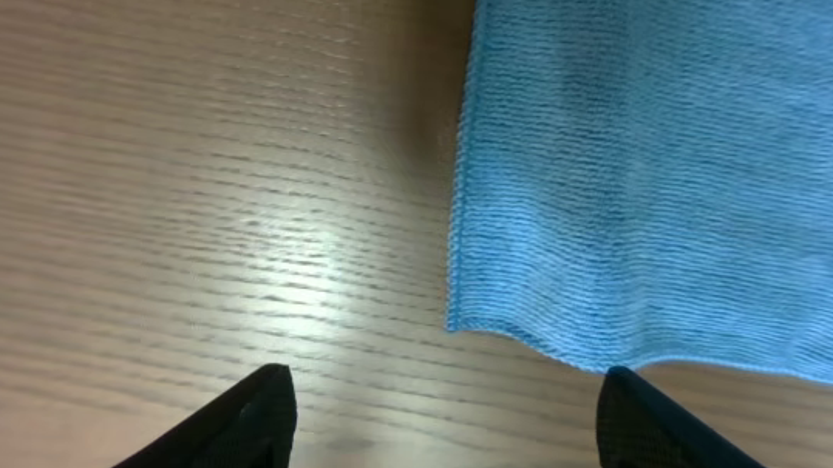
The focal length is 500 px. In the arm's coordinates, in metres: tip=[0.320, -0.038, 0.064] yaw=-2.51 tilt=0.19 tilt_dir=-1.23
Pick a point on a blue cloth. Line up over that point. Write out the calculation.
Blue cloth: pixel (693, 210)
Going straight down, the gripper lands at: (426, 251)
Error right in the image ≈ 0.089 m
Error up in the image ≈ 0.015 m
Image right, in the arm's axes = (cos(yaw), sin(yaw)) = (cos(-2.51), sin(-2.51)) = (-0.807, -0.590)
Image up, in the arm's axes = (-sin(yaw), cos(yaw)) = (0.590, -0.807)
Move = error right · image right + error up · image up = 0.089 · (-0.807, -0.590) + 0.015 · (0.590, -0.807) = (-0.063, -0.065) m
Target = tip + move = (0.320, -0.038) + (-0.063, -0.065) = (0.257, -0.103) m
Length of the move = √((-0.063)² + (-0.065)²) = 0.091 m
Already lined up (within 0.02 m)? 0.091 ≥ 0.02, so no
